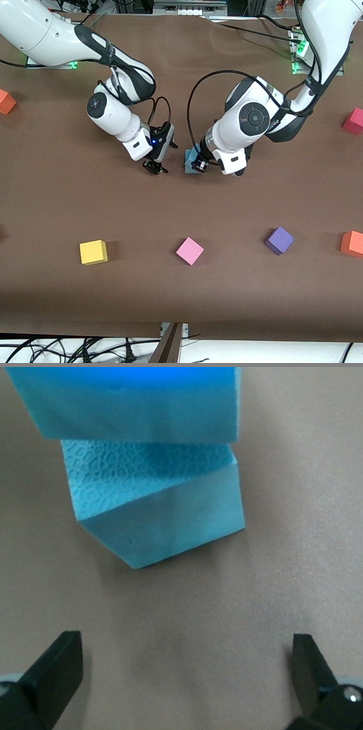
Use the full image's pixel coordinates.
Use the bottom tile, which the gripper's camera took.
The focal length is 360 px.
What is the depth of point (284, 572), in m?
0.173
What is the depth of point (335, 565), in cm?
17.1
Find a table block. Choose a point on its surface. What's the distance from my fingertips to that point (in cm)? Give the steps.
Where the fingertips would meet: pixel (190, 641), depth ~ 16.4 cm
Table block: pixel (161, 504), depth ~ 13.5 cm
Forward = object depth - fingertip depth = 13.5 - 16.4 = -2.9 cm
Right of the fingertips ~ -0.9 cm
Down from the fingertips ~ -6.2 cm
Straight-line distance = sqrt(forward**2 + right**2 + down**2) = sqrt((-2.9)**2 + (-0.9)**2 + (-6.2)**2) = 6.9 cm
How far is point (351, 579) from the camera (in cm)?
16.8
